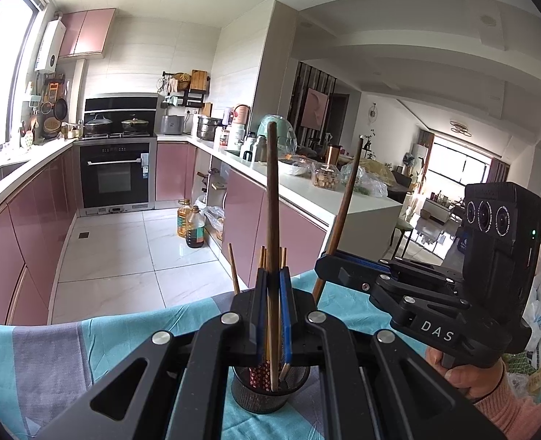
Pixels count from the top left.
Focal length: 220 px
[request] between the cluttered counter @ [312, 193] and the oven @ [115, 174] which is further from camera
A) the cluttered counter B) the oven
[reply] B
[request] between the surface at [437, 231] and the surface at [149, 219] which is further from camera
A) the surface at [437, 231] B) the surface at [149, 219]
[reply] A
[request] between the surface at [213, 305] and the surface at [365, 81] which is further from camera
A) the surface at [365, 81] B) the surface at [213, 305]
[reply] A
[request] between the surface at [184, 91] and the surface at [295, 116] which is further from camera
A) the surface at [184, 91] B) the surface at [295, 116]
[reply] B
